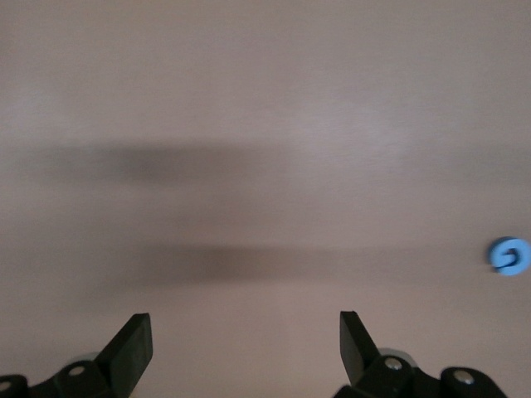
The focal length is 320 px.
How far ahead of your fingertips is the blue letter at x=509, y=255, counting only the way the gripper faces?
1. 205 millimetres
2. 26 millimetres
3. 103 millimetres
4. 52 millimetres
3
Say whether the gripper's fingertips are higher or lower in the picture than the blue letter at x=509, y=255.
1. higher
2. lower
2
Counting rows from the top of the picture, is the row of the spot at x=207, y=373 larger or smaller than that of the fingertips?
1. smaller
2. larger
2
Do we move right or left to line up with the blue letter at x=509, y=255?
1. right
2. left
1
